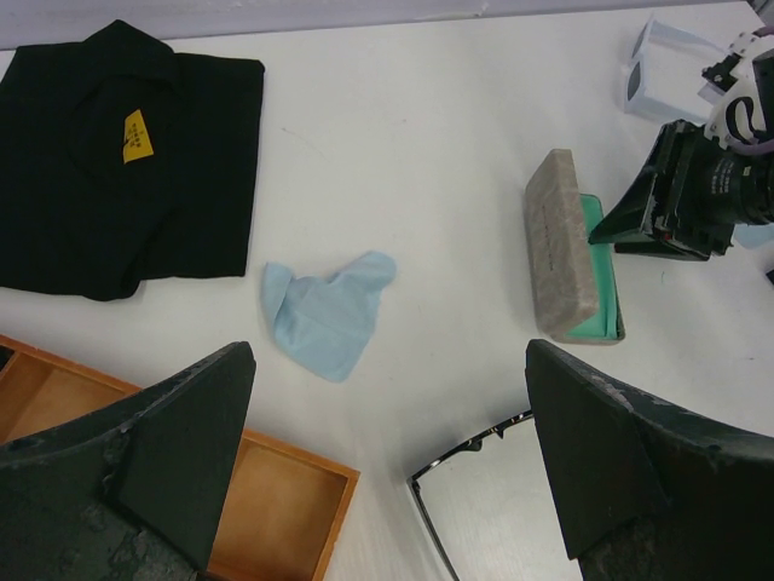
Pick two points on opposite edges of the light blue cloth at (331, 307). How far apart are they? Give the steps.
Physical size ≈ 10.6 cm
Edges: (262, 281), (376, 324)
Size in pixels = √((376 - 262)² + (324 - 281)²) = 122 px
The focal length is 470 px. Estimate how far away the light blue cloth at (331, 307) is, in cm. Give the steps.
Depth = focal length · physical size / size in pixels = 470 · 10.6 / 122 = 40.8 cm
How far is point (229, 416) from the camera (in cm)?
12.5
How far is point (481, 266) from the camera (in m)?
0.46
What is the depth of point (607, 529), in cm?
9.2
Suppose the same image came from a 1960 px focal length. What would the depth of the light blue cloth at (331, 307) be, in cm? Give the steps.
Depth = focal length · physical size / size in pixels = 1960 · 10.6 / 122 = 170.3 cm
